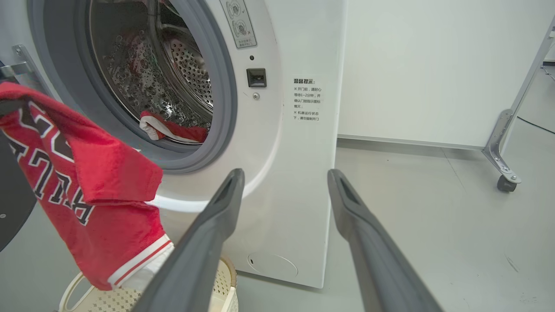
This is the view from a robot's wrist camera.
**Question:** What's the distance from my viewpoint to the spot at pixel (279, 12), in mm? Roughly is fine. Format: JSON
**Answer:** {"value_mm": 189}

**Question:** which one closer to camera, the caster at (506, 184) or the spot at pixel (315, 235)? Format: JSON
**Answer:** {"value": "spot at pixel (315, 235)"}

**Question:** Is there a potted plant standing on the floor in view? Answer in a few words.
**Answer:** No, there isn't one.

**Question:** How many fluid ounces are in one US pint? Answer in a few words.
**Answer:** 16 fluid ounces

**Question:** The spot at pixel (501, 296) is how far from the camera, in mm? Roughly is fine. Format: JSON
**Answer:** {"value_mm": 442}

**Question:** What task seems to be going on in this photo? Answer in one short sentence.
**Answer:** Laundry is being moved between a washing machine and a basket.

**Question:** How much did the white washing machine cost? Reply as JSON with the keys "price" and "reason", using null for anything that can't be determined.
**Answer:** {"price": null, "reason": "The photo can't show what the machine cost."}

